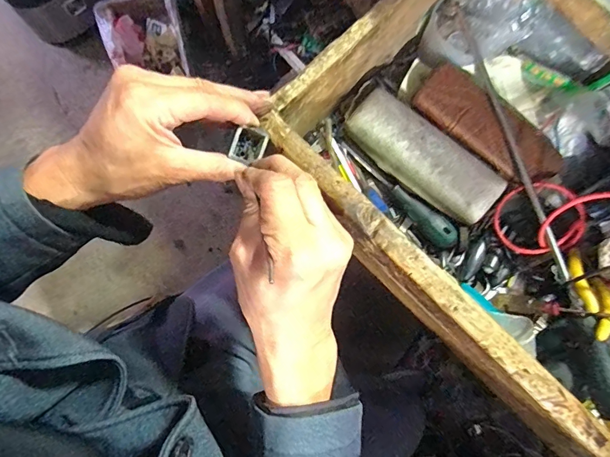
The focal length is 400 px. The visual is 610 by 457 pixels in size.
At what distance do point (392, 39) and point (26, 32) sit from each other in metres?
1.181

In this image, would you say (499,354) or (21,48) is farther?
(21,48)

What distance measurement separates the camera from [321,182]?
11.95 inches

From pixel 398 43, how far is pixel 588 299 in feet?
0.945

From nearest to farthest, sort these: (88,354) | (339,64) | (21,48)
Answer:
(88,354) < (339,64) < (21,48)

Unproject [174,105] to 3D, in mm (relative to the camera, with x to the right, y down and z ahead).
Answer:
(-84, -79, 260)

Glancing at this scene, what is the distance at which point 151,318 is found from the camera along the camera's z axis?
1.656ft

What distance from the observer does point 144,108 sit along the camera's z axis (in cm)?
25.2

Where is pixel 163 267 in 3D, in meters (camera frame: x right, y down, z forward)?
(-0.360, 0.100, 1.031)

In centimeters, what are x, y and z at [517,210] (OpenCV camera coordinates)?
(20.3, -1.7, 38.7)

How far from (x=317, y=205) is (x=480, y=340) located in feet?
0.486

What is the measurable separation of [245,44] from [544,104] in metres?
0.711

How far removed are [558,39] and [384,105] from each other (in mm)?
172

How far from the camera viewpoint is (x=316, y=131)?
0.407 m

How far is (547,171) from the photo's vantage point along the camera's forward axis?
14.58 inches

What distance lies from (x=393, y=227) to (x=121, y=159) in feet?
0.632

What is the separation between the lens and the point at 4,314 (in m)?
0.224

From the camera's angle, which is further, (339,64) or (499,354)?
(339,64)

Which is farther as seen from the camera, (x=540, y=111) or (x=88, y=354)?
(x=540, y=111)

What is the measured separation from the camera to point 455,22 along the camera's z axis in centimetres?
38.1

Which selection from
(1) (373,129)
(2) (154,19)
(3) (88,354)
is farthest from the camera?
(2) (154,19)

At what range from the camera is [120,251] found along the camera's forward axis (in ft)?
3.333

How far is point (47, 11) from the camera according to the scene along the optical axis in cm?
98.9
